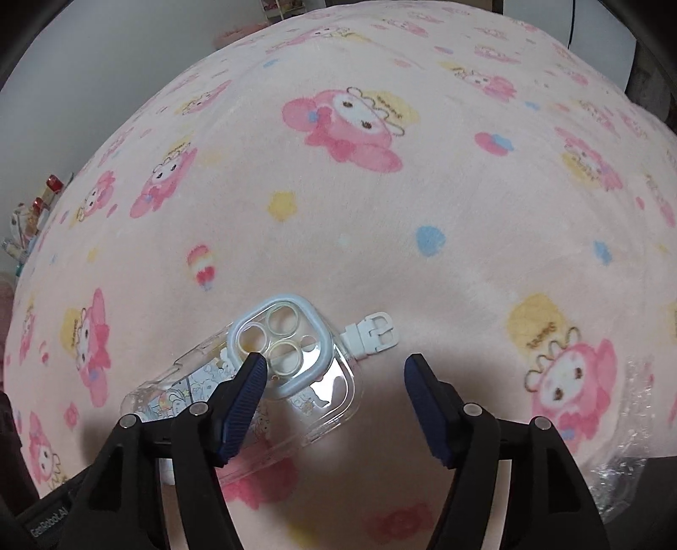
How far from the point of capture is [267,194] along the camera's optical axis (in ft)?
0.468

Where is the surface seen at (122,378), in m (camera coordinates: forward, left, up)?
(0.131, 0.150, -0.063)

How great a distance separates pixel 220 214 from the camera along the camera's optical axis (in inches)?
5.77

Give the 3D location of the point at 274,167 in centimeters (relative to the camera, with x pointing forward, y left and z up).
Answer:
(14.5, 3.7, 7.4)

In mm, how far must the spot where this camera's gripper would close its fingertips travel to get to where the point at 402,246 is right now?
68

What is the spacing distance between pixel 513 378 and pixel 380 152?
0.490 feet

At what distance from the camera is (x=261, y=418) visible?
114mm

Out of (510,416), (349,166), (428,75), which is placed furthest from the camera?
(428,75)

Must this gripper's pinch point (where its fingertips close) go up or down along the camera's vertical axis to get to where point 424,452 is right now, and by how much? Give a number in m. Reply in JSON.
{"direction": "down", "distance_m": 0.039}

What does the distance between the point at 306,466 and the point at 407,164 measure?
7.00 inches

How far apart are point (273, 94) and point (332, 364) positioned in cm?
20.0

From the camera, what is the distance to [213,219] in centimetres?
14.7

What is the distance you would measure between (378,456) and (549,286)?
0.432 ft

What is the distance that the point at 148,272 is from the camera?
149mm

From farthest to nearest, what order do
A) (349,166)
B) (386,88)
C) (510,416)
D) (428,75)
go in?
(428,75)
(386,88)
(349,166)
(510,416)

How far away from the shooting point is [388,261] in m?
0.129

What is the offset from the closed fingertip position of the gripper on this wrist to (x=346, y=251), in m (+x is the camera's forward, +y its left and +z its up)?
(0.002, -0.005, 0.056)

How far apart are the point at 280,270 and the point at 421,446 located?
11.2cm

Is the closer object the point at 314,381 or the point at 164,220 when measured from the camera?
the point at 314,381

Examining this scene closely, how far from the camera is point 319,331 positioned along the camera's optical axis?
0.390 ft

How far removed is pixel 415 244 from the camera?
0.131m

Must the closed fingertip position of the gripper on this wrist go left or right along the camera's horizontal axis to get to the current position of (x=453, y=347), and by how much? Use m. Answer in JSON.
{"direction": "right", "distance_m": 0.056}

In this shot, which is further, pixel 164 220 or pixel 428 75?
pixel 428 75

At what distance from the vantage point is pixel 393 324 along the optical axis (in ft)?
0.397

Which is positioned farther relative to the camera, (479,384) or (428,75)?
(428,75)

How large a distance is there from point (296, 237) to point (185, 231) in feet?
0.267

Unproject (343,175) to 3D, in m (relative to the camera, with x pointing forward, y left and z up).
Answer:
(0.139, -0.005, 0.065)
